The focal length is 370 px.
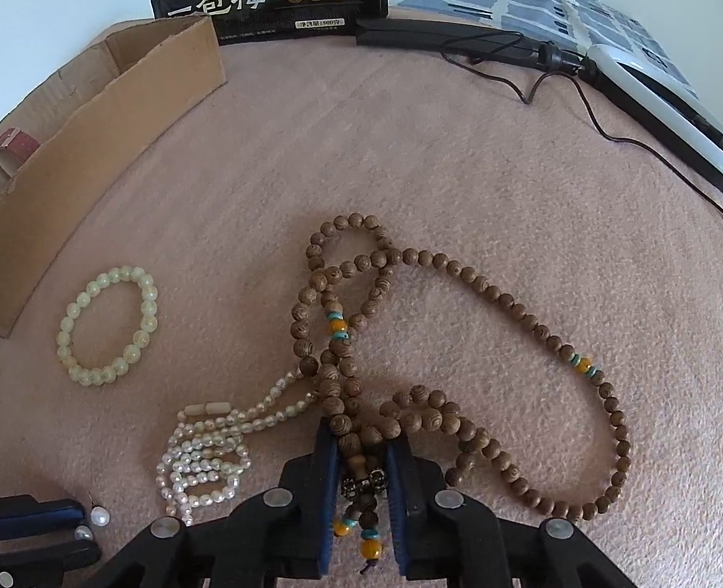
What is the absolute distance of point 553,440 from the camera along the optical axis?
114mm

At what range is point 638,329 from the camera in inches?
5.35

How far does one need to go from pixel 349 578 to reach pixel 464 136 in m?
0.226

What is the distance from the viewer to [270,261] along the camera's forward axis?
154 mm

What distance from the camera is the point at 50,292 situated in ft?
0.493

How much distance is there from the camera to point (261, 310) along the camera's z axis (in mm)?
142

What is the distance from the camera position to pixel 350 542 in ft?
0.328

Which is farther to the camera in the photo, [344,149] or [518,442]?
[344,149]

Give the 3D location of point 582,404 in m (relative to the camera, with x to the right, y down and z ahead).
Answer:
(0.088, 0.041, 0.120)

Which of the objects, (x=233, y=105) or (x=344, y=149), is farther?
(x=233, y=105)

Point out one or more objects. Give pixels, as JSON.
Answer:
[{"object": "wooden bead necklace", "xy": [471, 276]}, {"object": "ring lamp", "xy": [678, 110]}]

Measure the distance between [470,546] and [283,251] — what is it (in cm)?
13.3

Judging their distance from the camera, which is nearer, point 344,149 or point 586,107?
point 344,149

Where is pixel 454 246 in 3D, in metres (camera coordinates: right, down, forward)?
(0.041, -0.021, 0.157)

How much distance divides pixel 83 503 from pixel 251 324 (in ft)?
0.361

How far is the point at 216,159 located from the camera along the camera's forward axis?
0.192 meters

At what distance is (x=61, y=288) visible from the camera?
0.151 meters

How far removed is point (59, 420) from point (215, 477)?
0.291ft
